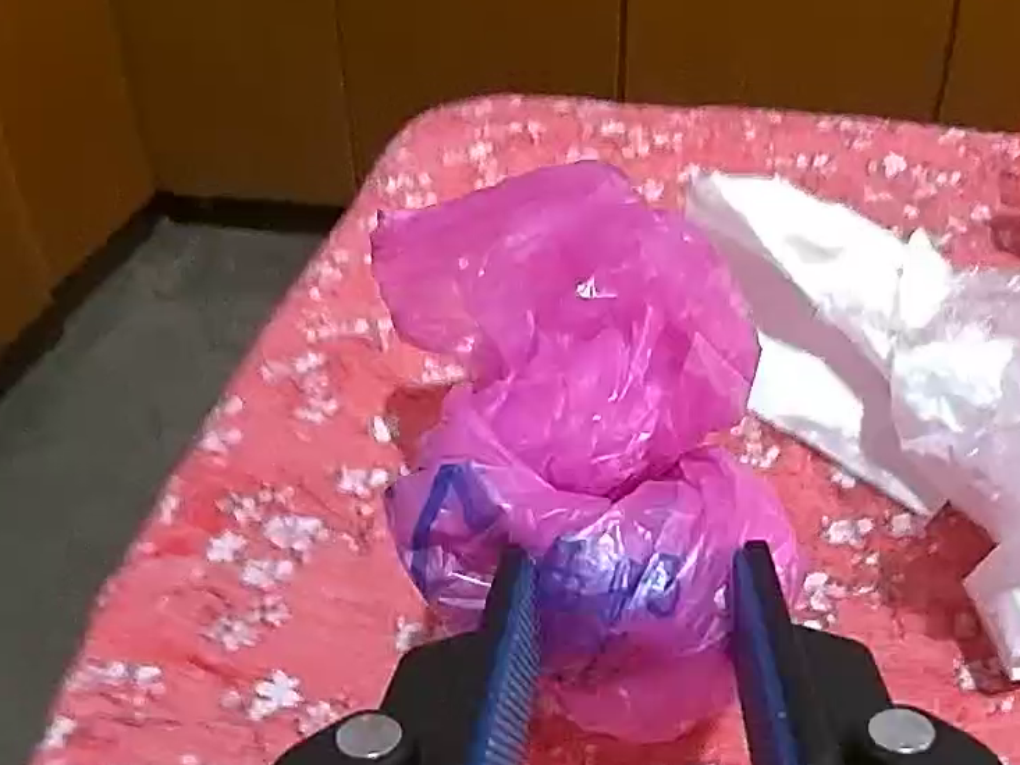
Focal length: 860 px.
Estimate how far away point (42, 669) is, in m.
0.664
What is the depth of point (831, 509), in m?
0.221
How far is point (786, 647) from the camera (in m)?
0.094
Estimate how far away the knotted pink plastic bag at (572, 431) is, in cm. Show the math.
Actual span: about 10.4 cm
Edges: (525, 174), (630, 739)
Apparent span = sqrt((630 - 525)^2 + (739 - 174)^2) = 575 px
Distance from the camera = focal length * actual span / apparent span = 860 * 10.4 / 575 = 15.6 cm
